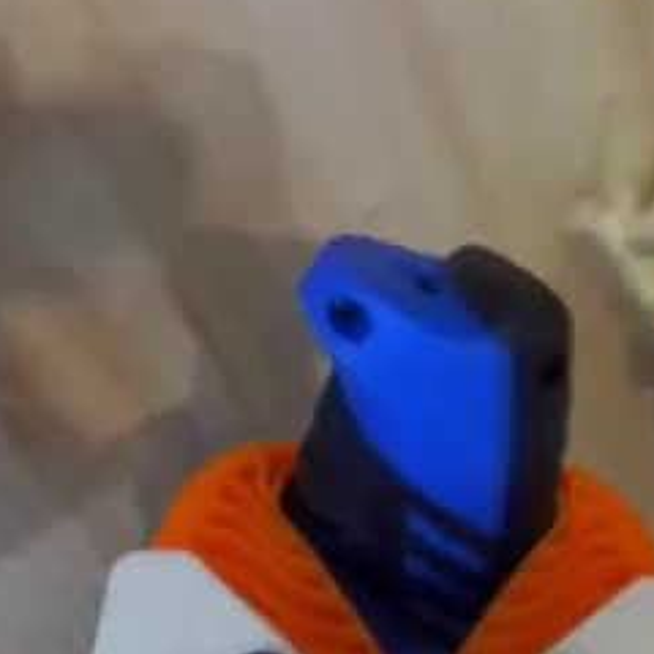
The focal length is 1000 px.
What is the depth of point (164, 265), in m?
0.21
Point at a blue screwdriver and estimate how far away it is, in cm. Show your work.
Pixel: (429, 453)
Edge pixels: (283, 504), (552, 525)
Span in pixels = √((552 − 283)² + (525 − 504)²) = 270 px
Physical span ≈ 4.8 cm
Distance = focal length × physical span ÷ span in pixels = 1000 × 4.8 ÷ 270 = 17.8 cm
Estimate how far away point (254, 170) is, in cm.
22.1
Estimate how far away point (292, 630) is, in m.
0.15
